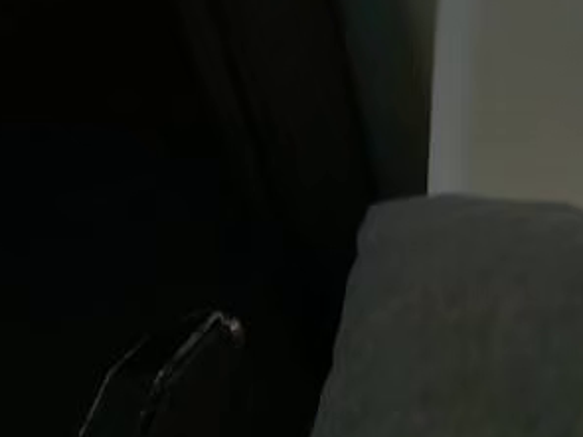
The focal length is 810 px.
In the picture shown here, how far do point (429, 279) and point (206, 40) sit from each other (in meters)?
0.169

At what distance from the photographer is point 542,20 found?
13.96 inches

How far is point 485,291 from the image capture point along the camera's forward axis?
0.255m

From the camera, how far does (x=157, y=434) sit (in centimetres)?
8.1

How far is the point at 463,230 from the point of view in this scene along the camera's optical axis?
0.269 metres

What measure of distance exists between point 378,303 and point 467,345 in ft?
0.098

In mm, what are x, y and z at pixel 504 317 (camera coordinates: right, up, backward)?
(67, -31, -245)

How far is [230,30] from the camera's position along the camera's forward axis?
379 millimetres

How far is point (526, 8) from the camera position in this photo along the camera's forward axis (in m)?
0.354

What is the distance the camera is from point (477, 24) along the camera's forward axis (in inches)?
14.15

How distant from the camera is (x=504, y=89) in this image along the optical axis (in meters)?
0.366

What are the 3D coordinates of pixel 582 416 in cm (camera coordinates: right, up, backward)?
(7.1, -4.9, -18.9)

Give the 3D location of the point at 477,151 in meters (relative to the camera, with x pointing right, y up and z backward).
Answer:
(0.088, 0.032, -0.377)

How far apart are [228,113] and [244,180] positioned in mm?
32

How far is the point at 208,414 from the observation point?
9.5 cm
